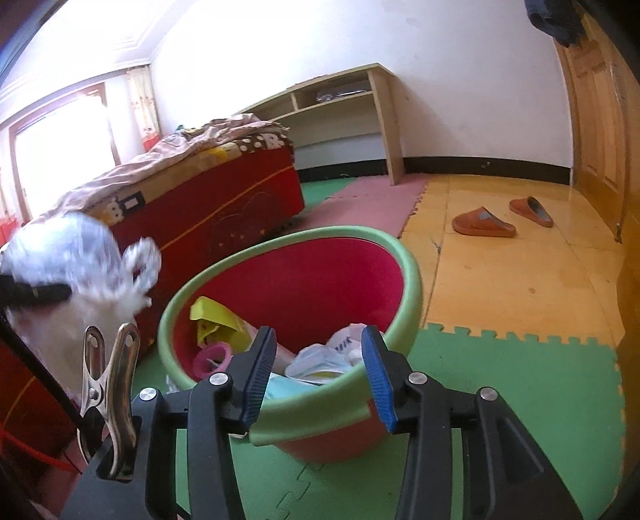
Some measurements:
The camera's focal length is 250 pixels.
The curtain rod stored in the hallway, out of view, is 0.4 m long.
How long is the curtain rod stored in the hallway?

The curtain rod stored in the hallway is 0.4 m long.

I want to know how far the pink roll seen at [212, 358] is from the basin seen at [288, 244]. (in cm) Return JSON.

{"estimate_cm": 17.8}

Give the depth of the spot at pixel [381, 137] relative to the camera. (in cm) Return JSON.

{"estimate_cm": 155.8}

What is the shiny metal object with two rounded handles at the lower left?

It is a metal spring clamp.

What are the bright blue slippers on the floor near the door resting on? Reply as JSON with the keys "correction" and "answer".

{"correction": "The slippers are orange-brown, not bright blue.", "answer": "They are resting on the yellow-orange floor."}

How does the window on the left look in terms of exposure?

The window is overexposed and appears almost pure white.

